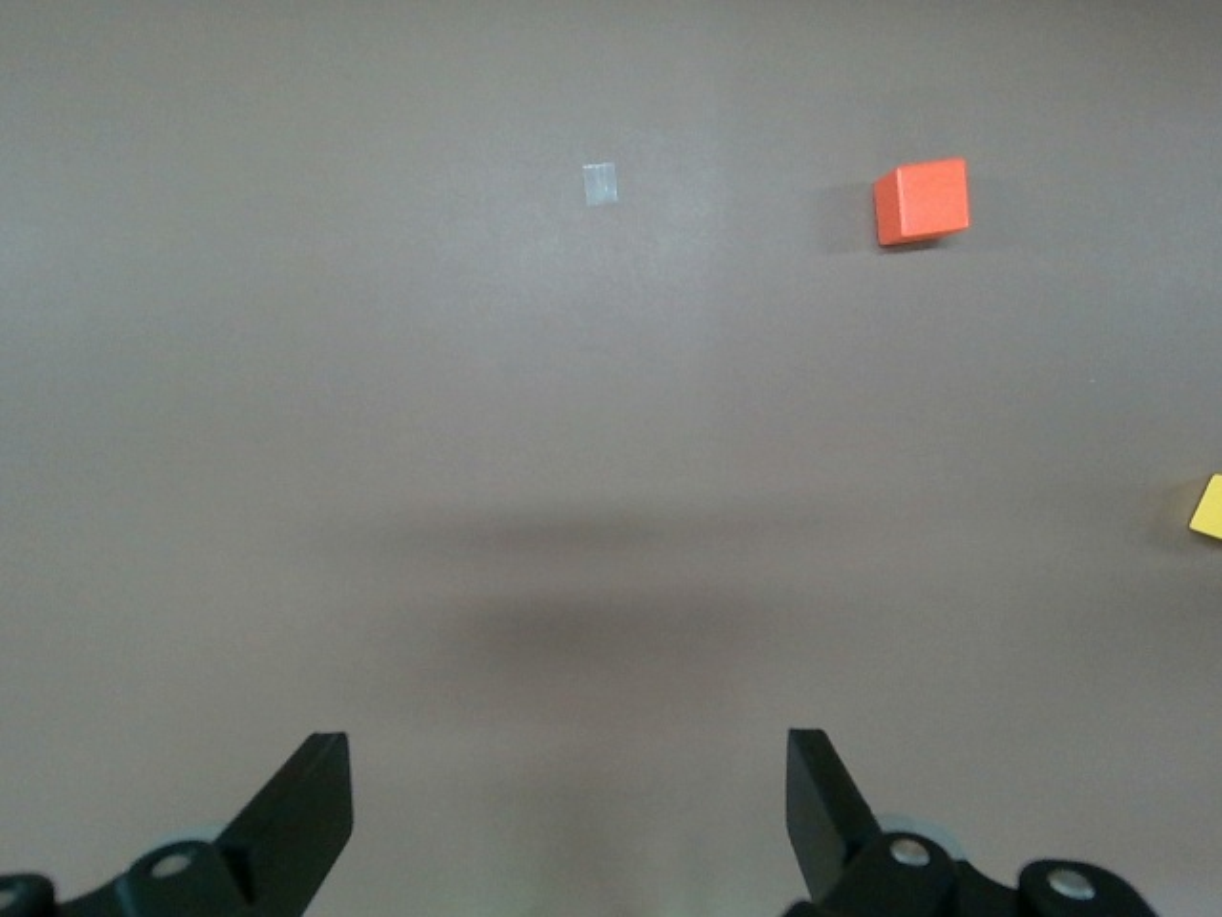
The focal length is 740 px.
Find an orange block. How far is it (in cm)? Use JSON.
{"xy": [919, 195], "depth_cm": 52.4}
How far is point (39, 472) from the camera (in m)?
0.593
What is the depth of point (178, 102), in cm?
54.9
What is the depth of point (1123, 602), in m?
0.622
